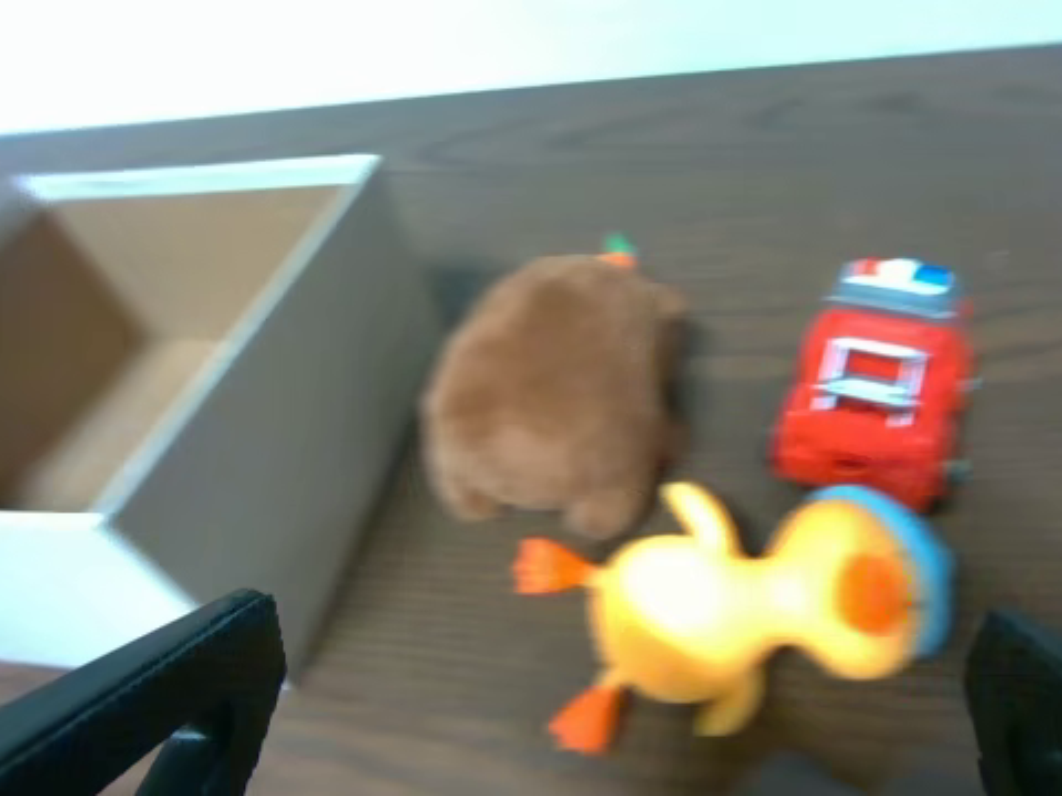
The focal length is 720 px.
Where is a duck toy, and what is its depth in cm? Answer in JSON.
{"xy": [700, 606], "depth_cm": 20.2}
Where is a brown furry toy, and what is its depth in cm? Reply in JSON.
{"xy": [547, 419], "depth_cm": 23.8}
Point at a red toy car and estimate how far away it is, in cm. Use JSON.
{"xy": [868, 423], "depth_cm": 22.7}
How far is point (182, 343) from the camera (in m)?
0.394
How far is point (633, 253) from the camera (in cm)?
39.9
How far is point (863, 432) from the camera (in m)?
0.227
